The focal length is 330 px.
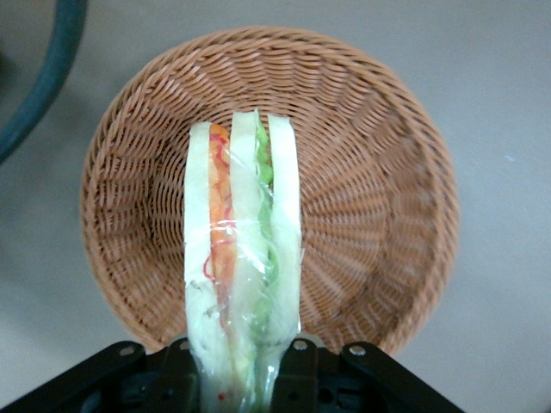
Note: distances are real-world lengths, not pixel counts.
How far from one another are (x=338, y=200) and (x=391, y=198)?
44mm

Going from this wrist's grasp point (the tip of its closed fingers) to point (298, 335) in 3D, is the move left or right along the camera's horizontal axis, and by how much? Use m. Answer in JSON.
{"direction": "right", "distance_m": 0.020}

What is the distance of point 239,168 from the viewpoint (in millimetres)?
142

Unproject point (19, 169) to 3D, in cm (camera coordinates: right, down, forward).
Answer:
(-25.2, -4.1, 32.3)

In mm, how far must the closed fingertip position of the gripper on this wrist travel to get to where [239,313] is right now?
51

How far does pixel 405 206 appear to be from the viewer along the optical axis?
0.885ft

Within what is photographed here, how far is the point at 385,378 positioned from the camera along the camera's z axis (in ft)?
0.321

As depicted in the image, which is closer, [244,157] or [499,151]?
[244,157]

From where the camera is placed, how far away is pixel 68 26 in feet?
0.957

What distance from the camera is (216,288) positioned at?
119 millimetres

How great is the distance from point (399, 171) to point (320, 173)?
0.063 metres

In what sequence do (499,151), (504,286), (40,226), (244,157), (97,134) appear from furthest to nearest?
(40,226) > (504,286) > (499,151) > (97,134) > (244,157)

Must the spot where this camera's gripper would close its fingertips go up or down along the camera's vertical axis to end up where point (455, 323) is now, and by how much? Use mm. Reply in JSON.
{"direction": "down", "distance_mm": 55}

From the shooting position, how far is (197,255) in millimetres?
124

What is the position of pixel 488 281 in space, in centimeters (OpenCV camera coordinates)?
(19.5, 6.5, 30.7)

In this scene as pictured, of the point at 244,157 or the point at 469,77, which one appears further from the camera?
the point at 469,77

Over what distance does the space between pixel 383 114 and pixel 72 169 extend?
0.939 ft

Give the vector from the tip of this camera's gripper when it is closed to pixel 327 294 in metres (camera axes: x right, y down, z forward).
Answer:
(0.058, 0.024, 0.141)

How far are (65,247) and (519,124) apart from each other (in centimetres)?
43.6

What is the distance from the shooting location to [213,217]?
0.425 feet

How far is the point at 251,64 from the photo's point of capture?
24.9cm

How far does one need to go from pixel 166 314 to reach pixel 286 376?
9.34 inches

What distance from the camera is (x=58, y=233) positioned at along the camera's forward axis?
0.334 m

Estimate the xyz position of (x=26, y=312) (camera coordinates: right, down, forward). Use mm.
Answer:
(-269, 109, 356)

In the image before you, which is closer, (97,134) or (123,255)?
(97,134)

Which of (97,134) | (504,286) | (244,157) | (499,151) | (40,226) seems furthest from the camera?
(40,226)

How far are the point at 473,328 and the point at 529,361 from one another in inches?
2.47
